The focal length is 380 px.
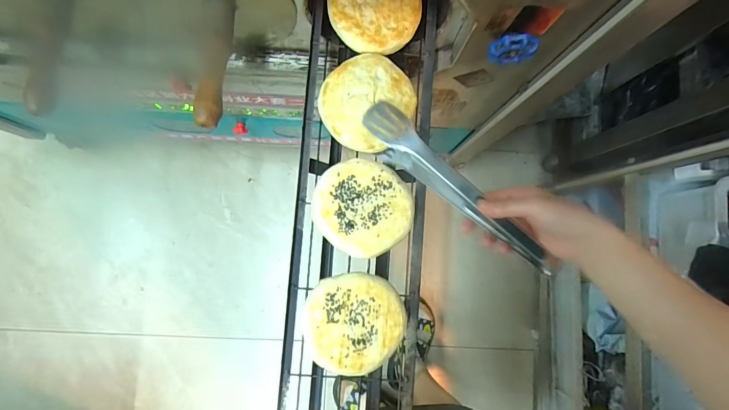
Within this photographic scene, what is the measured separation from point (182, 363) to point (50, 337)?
0.36 metres

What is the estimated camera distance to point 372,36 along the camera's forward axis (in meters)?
0.46

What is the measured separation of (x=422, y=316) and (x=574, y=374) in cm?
37.9

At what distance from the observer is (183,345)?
42.37 inches

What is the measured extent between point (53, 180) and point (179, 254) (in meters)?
0.41

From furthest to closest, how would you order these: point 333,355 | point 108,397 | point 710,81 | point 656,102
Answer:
1. point 108,397
2. point 656,102
3. point 710,81
4. point 333,355

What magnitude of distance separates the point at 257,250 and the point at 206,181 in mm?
254

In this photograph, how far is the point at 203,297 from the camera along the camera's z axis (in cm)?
110.5

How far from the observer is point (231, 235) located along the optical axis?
1.13 m

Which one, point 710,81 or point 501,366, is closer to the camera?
point 710,81

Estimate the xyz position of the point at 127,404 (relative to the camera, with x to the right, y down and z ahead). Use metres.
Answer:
(-0.667, 0.562, 1.058)

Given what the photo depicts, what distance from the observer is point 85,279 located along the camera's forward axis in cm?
107.4

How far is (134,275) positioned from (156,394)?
34.3 centimetres

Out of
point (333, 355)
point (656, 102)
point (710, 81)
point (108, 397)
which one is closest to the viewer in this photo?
point (333, 355)

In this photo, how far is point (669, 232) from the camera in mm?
655

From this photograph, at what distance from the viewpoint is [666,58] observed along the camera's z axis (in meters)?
0.77

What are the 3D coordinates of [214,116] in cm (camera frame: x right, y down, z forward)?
(-17.7, -10.4, 44.3)

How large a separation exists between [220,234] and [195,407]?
497 millimetres

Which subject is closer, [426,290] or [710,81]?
[710,81]

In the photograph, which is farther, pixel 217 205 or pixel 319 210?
pixel 217 205

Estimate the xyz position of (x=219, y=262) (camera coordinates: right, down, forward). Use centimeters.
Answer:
(-43.5, 17.2, 112.4)

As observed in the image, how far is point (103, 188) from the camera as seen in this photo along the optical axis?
1.11 m

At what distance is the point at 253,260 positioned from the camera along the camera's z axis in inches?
45.46
